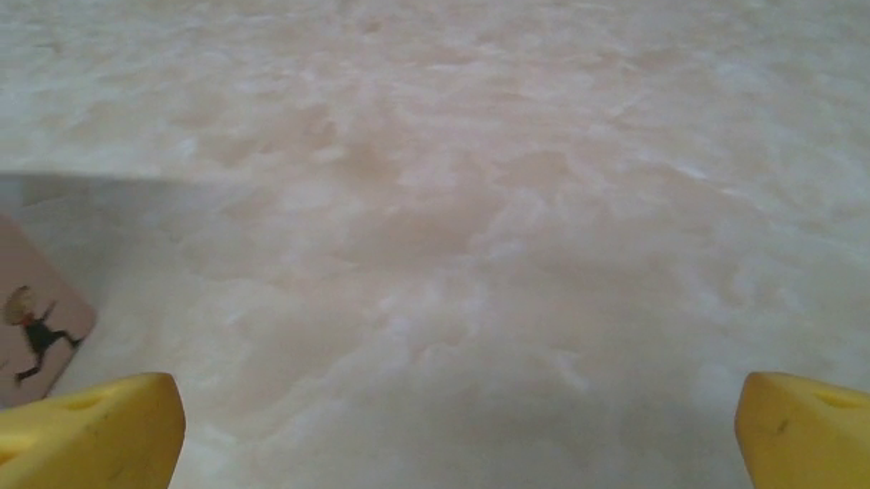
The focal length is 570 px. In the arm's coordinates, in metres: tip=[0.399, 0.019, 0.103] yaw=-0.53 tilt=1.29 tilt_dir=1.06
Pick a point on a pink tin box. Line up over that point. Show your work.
Pink tin box: at (36, 328)
Spot straight below the gripper: below the picture
Error right in the picture: about -0.150 m
Error up in the picture: about 0.066 m
Picture right, in the arm's axes = (cos(yaw), sin(yaw)) = (cos(-0.53), sin(-0.53)) = (0.863, -0.506)
Picture up, in the arm's axes = (-sin(yaw), cos(yaw)) = (0.506, 0.863)
Move = error right * picture right + error up * picture up = -0.150 * (0.863, -0.506) + 0.066 * (0.506, 0.863) = (-0.096, 0.133) m
Target = tip + move = (0.399, 0.019) + (-0.096, 0.133) = (0.303, 0.152) m
Distance to move = sqrt((-0.096)^2 + 0.133^2) = 0.164 m
Lined up before the move (within 0.02 m)? 0.164 >= 0.02, so no
